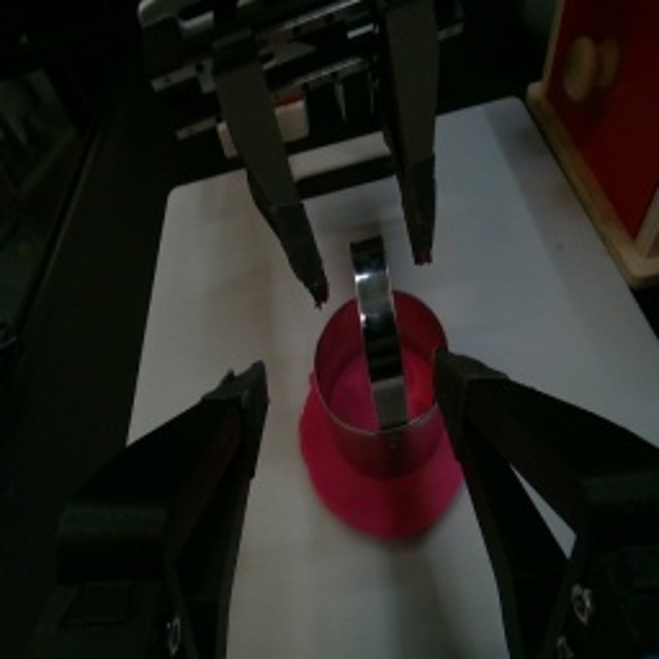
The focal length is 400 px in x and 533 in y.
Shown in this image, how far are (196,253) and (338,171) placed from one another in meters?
0.12

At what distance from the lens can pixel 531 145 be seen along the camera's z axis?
10.82 inches

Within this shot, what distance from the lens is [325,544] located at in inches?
7.04

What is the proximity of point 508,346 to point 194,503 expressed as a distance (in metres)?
0.18

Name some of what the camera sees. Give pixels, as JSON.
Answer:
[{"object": "cutter", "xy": [374, 389]}]

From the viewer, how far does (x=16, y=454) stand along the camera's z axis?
23.8 centimetres

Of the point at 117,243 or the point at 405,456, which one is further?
the point at 117,243

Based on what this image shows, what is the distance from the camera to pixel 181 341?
0.26m

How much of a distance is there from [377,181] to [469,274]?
0.09 metres

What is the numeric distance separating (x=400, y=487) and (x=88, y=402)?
0.633ft

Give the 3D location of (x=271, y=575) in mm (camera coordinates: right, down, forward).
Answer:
(-25, 81, 177)

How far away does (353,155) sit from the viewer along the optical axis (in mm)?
307

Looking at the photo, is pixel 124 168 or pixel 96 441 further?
pixel 124 168

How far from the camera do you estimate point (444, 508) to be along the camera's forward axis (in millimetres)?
171

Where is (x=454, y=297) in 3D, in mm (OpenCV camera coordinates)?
(73, -14, 230)

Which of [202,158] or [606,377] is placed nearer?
[606,377]

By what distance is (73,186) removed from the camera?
37.9 centimetres

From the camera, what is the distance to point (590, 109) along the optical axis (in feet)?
0.75
